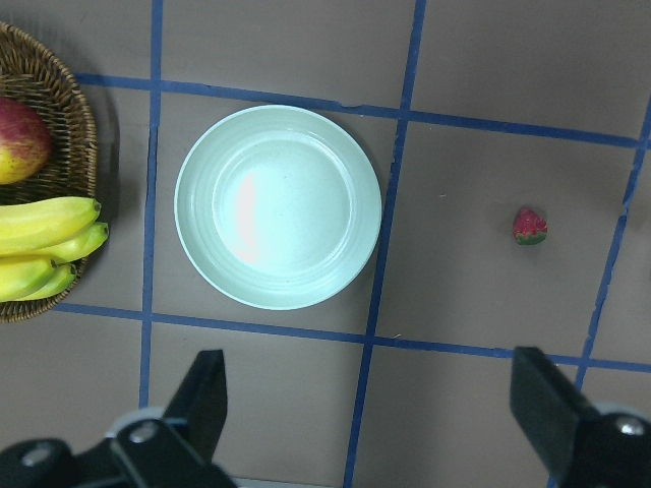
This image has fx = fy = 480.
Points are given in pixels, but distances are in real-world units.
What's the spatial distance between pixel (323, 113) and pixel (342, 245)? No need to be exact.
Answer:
Straight line: 13 cm.
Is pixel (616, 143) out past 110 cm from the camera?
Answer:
No.
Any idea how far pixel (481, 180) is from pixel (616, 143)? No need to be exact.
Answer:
That's roughly 14 cm.
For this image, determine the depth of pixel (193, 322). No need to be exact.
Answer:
It's about 50 cm away.
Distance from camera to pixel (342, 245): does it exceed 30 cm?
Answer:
Yes.
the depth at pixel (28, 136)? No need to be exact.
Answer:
Estimated at 40 cm.
